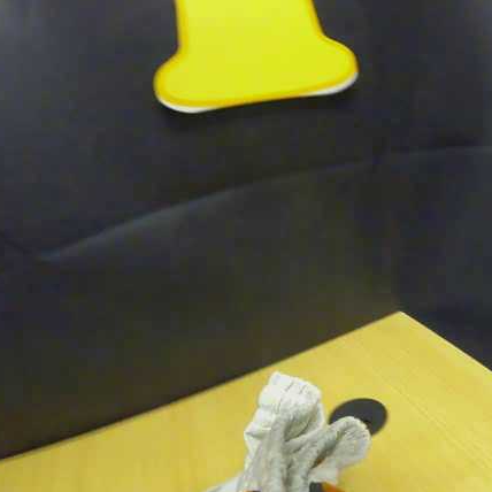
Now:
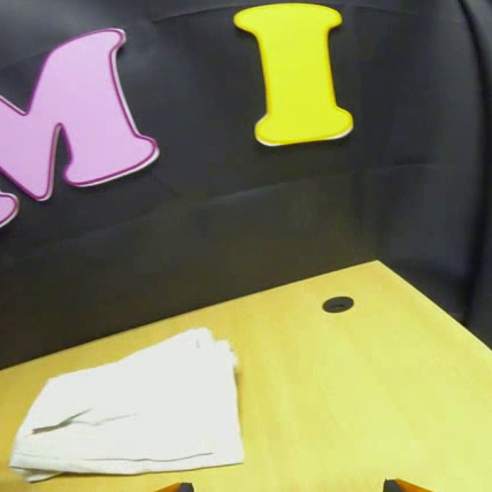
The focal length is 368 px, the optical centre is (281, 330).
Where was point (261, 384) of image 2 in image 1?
out of view
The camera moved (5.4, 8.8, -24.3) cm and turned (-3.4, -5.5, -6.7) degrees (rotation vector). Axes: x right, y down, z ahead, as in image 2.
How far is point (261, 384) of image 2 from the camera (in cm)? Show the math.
Match in image 1: out of view, so can't triangulate
Estimated depth ≈ 47.1 cm
